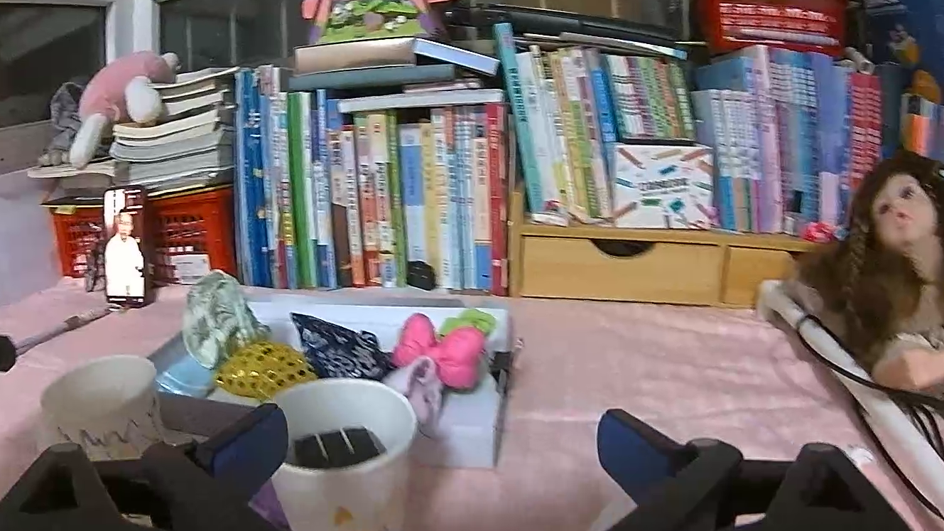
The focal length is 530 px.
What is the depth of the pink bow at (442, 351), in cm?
38.3
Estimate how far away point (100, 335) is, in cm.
53.1
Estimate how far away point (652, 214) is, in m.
0.572
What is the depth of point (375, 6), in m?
0.641
